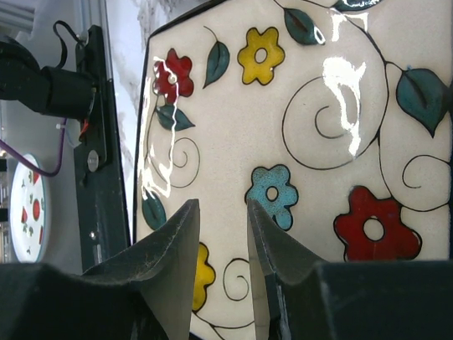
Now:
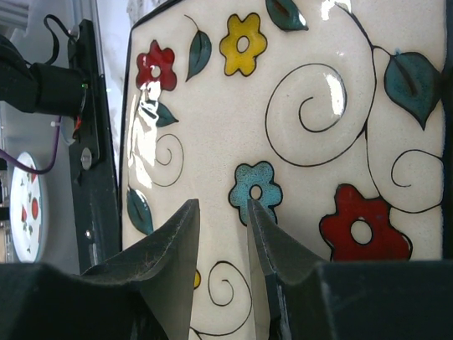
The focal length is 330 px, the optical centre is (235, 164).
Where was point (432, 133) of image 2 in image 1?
[440, 140]
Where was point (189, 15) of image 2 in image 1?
[209, 26]
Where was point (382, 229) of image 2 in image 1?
[393, 226]
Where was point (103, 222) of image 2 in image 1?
[108, 223]
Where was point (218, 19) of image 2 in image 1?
[237, 31]
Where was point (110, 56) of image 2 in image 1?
[119, 61]
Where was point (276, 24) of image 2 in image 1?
[294, 38]
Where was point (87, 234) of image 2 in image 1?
[91, 235]
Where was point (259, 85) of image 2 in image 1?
[277, 94]
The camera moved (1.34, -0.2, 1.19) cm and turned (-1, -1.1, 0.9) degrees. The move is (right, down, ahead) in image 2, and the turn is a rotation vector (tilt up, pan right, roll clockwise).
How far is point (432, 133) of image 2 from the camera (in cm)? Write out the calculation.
Match in image 1: (440, 140)
Lens distortion: small
Without the rotation = (440, 140) rotated by (1, 1.1, -0.9) degrees = (449, 131)
Shift in x = 449 - 432 = 17 px
Pixels from centre = 449 - 235 = 214 px
Depth = (focal length * move right - pixels from centre * move ahead) / shift = (330 * 1.34 - 214 * 1.19) / 17 = (442.2 - 254.66) / 17 = 187.54 / 17 = 11.0 cm
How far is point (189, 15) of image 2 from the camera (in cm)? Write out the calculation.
Match in image 1: (209, 26)
Lens distortion: small
Without the rotation = (209, 26) rotated by (1, 1.1, -0.9) degrees = (213, 20)
Shift in x = 213 - 189 = 24 px
Pixels from centre = 213 - 235 = -22 px
Depth = (focal length * move right - pixels from centre * move ahead) / shift = (330 * 1.34 - (-22) * 1.19) / 24 = (442.2 - (-26.18)) / 24 = 468.38 / 24 = 19.5 cm
